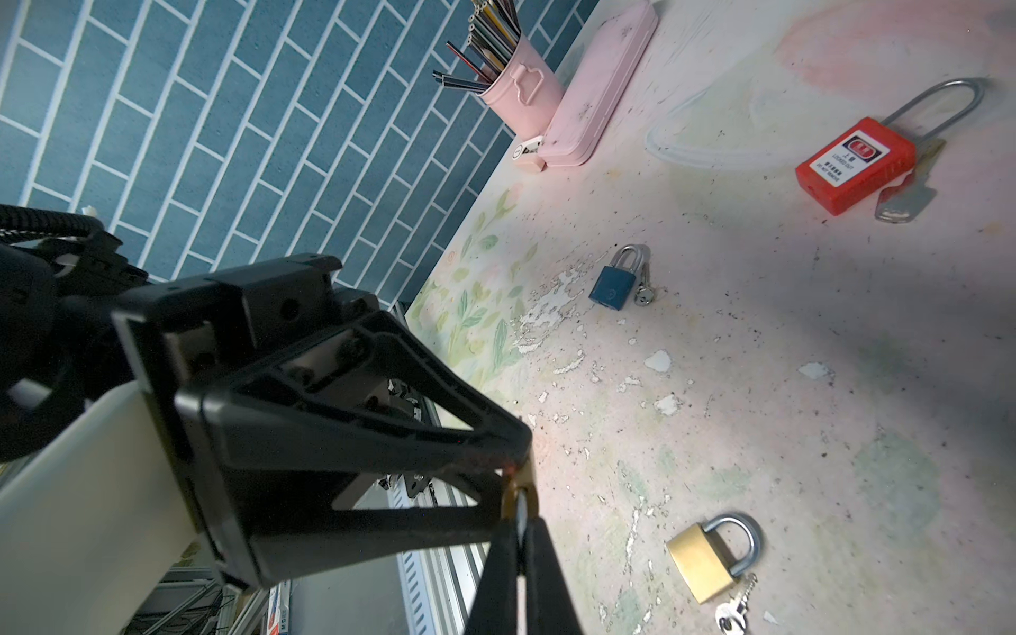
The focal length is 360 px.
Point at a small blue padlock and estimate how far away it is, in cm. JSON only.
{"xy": [615, 281], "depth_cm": 34.4}
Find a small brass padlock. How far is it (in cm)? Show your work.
Pixel: (707, 576)
Endpoints: (681, 574), (757, 526)
Span in the image = sqrt((757 - 681)**2 + (574 - 526)**2) = 90 px
Real span ~ 5.5 cm
Depth = focal length * real span / span in the image = 360 * 5.5 / 90 = 22.0 cm
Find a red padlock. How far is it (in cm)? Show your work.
Pixel: (873, 153)
Endpoints: (883, 119), (913, 167)
Span in the image = sqrt((913 - 883)**2 + (167 - 119)**2) = 57 px
Real span ~ 3.4 cm
Depth = focal length * real span / span in the image = 360 * 3.4 / 57 = 21.5 cm
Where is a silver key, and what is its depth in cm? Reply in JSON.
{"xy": [732, 616], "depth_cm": 21.2}
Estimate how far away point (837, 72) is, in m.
0.278
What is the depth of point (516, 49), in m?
0.456
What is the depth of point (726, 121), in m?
0.334
